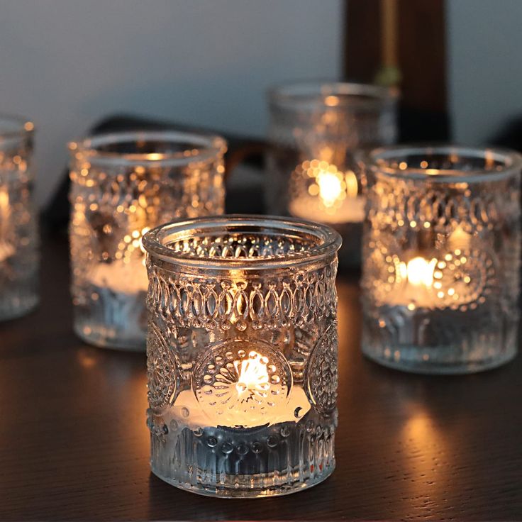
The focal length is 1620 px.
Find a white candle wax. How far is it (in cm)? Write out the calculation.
Position in the image: (242, 400)
Endpoints: (172, 408), (304, 393)
Apparent size = sqrt((304 - 172)^2 + (408 - 393)^2) = 133 px
Physical size: about 4.5 cm
Depth = focal length * physical size / apparent size = 1620 * 4.5 / 133 = 54.8 cm
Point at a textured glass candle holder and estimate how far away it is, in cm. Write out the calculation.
Position in the image: (241, 354)
Endpoints: (239, 215), (243, 496)
Apparent size = sqrt((243 - 239)^2 + (496 - 215)^2) = 281 px
Physical size: about 9.5 cm
Depth = focal length * physical size / apparent size = 1620 * 9.5 / 281 = 54.8 cm
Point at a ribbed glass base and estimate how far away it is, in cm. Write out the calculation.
Position in the image: (244, 457)
Endpoints: (150, 460), (333, 456)
Apparent size = sqrt((333 - 150)^2 + (460 - 456)^2) = 183 px
Physical size: about 6.2 cm
Depth = focal length * physical size / apparent size = 1620 * 6.2 / 183 = 54.9 cm
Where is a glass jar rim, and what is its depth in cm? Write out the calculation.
Position in the image: (240, 225)
Endpoints: (142, 241), (340, 240)
Apparent size = sqrt((340 - 142)^2 + (241 - 240)^2) = 198 px
Physical size: about 7.0 cm
Depth = focal length * physical size / apparent size = 1620 * 7.0 / 198 = 57.3 cm
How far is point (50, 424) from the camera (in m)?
0.609
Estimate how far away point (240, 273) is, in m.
0.539
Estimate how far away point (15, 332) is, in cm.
72.7
